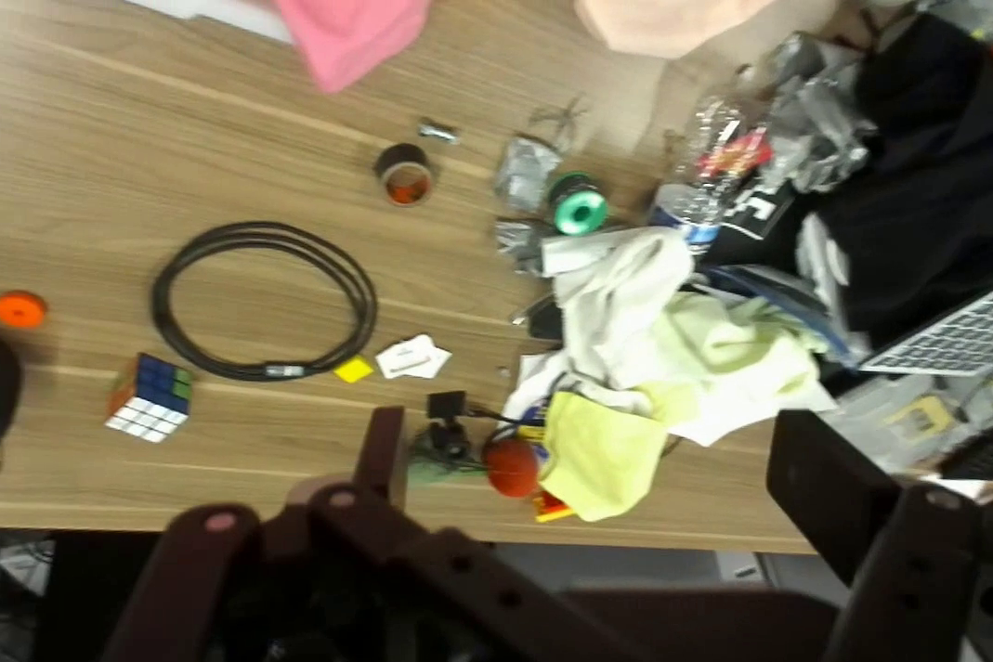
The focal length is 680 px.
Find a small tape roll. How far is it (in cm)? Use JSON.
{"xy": [399, 168], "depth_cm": 56.0}
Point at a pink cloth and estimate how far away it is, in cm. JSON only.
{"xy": [350, 33], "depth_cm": 38.1}
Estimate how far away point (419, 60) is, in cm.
51.6
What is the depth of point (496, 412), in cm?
87.8
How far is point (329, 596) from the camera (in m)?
0.115
